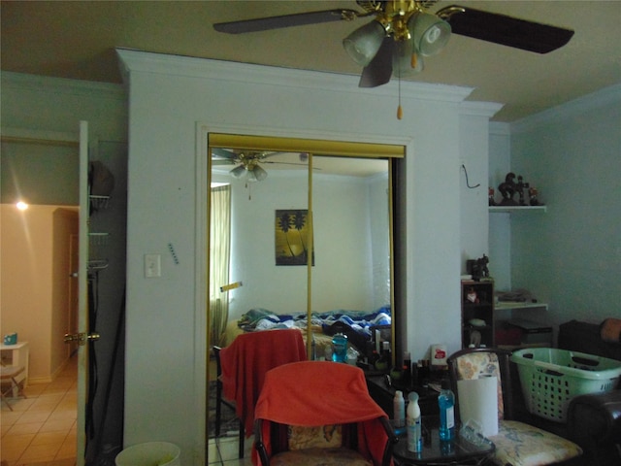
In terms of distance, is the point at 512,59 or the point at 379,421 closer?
the point at 379,421

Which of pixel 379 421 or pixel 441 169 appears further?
pixel 441 169

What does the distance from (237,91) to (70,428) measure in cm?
297

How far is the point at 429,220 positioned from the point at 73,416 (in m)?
3.44

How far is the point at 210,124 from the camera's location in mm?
2633

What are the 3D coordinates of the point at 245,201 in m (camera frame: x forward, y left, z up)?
(2.89, 0.43, 0.21)

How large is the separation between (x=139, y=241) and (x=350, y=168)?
4.75 feet

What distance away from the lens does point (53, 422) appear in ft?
12.2

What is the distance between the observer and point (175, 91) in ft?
8.50

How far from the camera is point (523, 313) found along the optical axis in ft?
13.0

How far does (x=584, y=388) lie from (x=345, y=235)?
5.44 feet

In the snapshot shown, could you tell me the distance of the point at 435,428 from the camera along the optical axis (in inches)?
88.1

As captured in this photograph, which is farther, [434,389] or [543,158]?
[543,158]

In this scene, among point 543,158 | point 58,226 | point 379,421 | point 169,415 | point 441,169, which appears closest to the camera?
point 379,421

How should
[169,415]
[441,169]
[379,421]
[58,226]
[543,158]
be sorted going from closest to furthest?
[379,421] < [169,415] < [441,169] < [543,158] < [58,226]

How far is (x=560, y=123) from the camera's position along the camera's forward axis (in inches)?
142

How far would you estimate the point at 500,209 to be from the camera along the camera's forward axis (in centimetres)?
374

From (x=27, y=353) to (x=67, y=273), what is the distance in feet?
4.90

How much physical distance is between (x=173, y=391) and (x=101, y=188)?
4.19ft

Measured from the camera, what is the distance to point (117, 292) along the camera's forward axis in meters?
2.91

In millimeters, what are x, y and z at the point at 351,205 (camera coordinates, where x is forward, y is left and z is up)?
(3096, -288, 193)

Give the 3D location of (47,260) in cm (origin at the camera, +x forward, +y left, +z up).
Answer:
(527, 313, -33)

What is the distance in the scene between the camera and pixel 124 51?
96.4 inches
